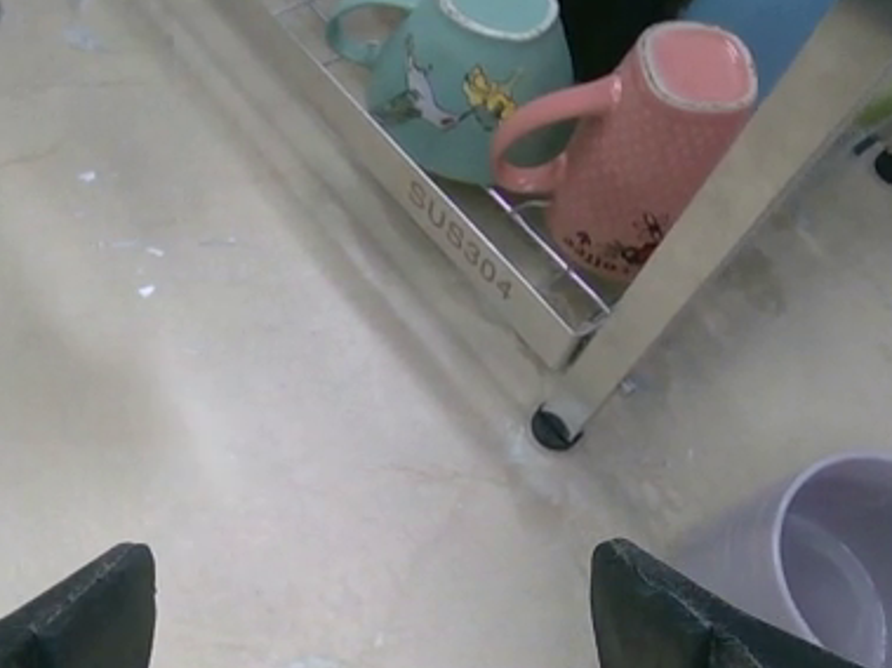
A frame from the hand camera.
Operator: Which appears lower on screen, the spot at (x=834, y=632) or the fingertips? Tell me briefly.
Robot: The spot at (x=834, y=632) is lower in the photo.
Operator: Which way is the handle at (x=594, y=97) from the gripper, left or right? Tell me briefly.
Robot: right
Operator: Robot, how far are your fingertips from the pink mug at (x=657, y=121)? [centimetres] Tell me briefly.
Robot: About 24.7 cm.
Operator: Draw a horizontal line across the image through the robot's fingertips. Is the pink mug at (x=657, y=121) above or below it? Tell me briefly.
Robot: In the image, the pink mug at (x=657, y=121) is above the robot's fingertips.
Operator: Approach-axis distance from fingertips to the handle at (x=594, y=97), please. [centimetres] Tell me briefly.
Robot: The handle at (x=594, y=97): 23.7 cm.
